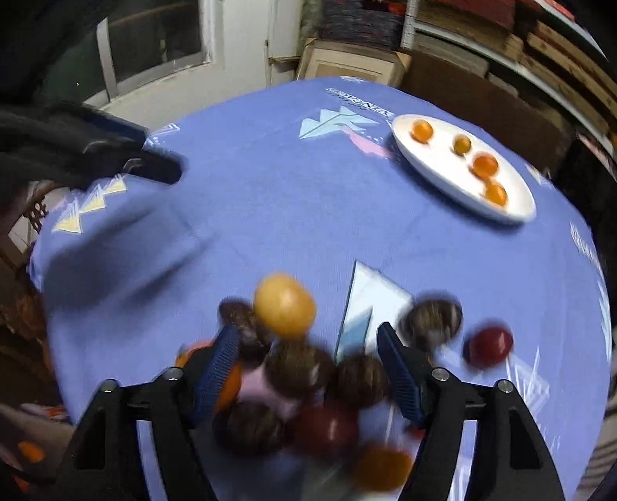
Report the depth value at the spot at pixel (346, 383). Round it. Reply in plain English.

Depth: 12 cm.

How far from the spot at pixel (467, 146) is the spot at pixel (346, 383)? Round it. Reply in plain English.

Straight line: 40 cm.

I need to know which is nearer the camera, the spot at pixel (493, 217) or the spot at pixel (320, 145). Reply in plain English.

The spot at pixel (493, 217), I think.

